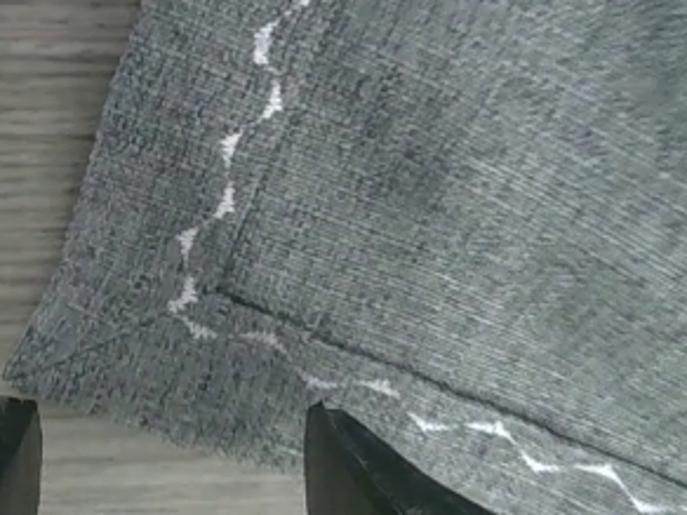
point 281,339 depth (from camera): 15 centimeters.
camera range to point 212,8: 14 centimeters.
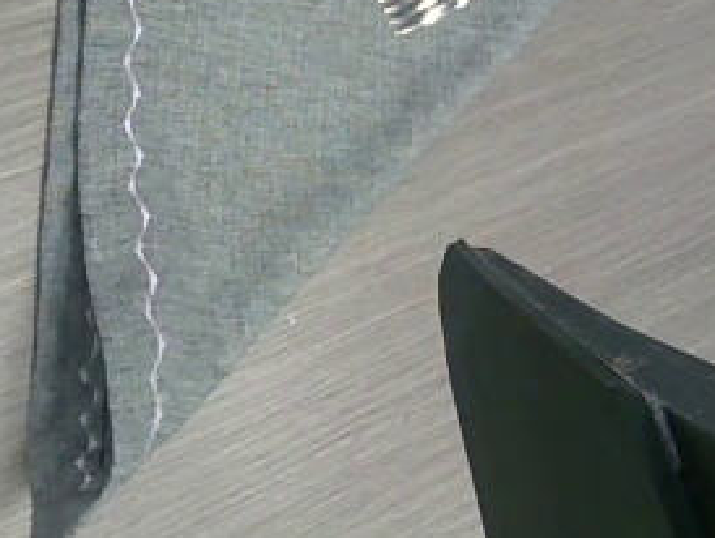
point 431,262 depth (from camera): 44 centimeters.
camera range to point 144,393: 33 centimeters.
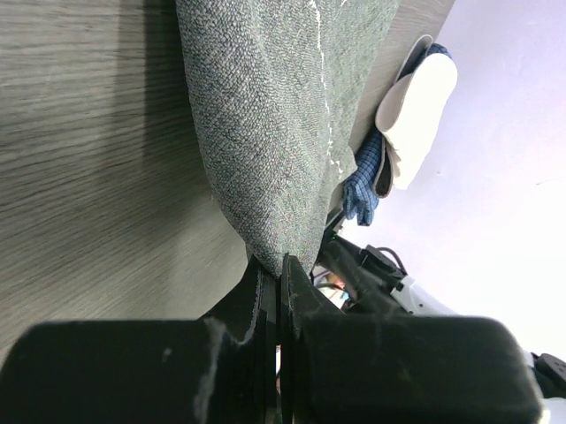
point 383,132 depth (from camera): 43 centimeters.
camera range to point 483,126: 68 centimeters.
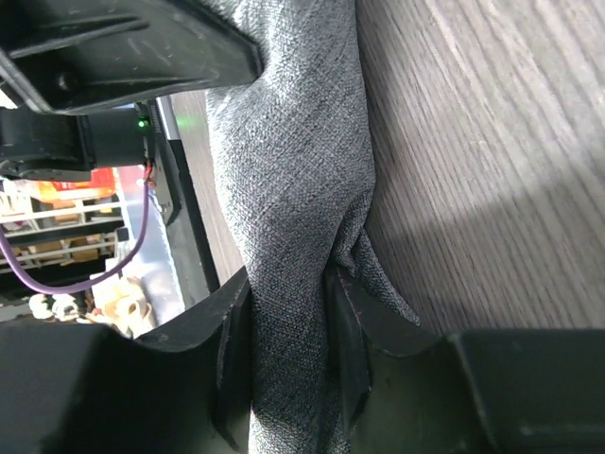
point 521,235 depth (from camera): 9 centimeters.
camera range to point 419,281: 12 centimeters.
